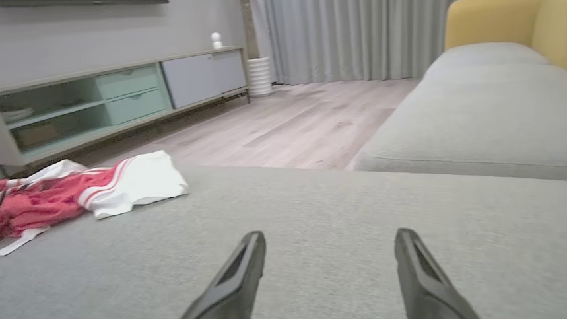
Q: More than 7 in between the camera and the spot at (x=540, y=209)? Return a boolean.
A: True
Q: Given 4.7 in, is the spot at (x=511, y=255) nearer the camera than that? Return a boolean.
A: False
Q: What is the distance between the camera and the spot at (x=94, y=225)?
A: Approximately 16.4 in.
